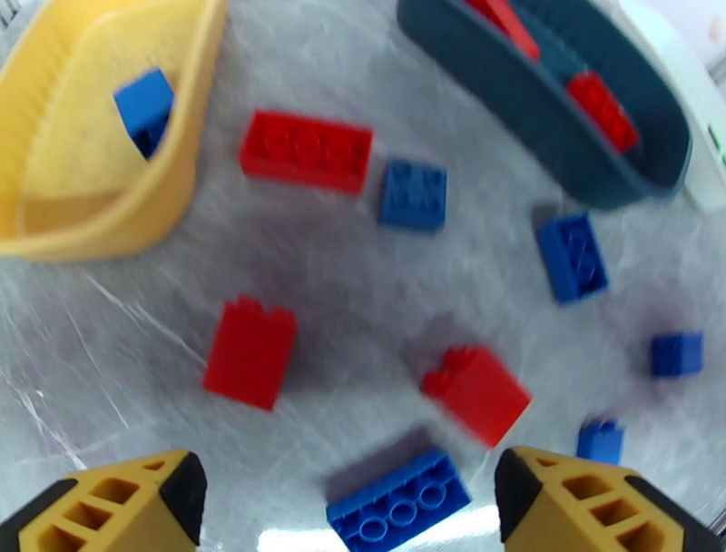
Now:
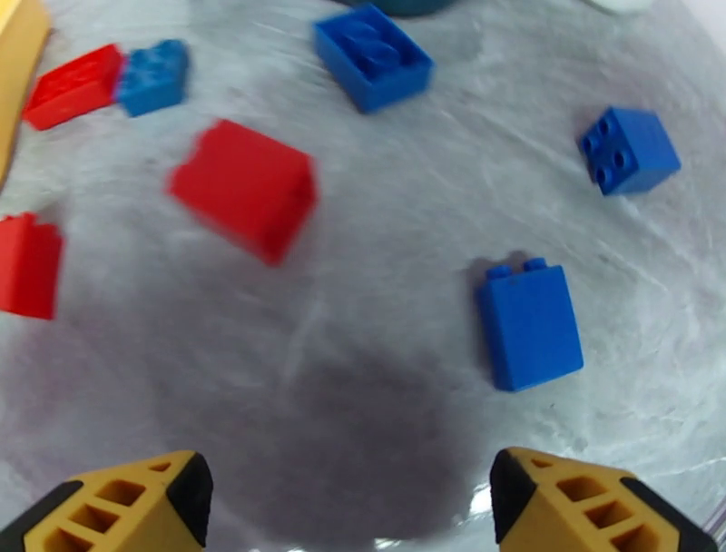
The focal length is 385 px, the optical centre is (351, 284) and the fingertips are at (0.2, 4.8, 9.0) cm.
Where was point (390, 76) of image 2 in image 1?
[588, 293]
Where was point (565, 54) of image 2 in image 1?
[664, 260]
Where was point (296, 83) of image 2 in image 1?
[518, 255]
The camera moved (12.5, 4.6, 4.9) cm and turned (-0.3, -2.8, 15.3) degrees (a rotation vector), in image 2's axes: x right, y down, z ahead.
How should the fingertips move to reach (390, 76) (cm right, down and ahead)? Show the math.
In image 1: (588, 293)
Lens distortion: too large to triangulate
Depth ≈ 12.8 cm
Right of the camera ≈ 1.5 cm
Down from the camera ≈ -7.8 cm
Offset = (right, down, depth) − fingertips = (1.5, -7.8, 12.8) − (0.2, 4.8, 9.0) = (1.3, -12.6, 3.8) cm
Between the fingers? no
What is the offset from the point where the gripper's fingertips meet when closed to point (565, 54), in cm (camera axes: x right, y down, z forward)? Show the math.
In image 1: (664, 260)
Lens distortion: too large to triangulate
Depth ≈ 16.4 cm
Right of the camera ≈ 12.6 cm
Down from the camera ≈ -13.5 cm
Offset = (right, down, depth) − fingertips = (12.6, -13.5, 16.4) − (0.2, 4.8, 9.0) = (12.4, -18.3, 7.4) cm
Between the fingers? no
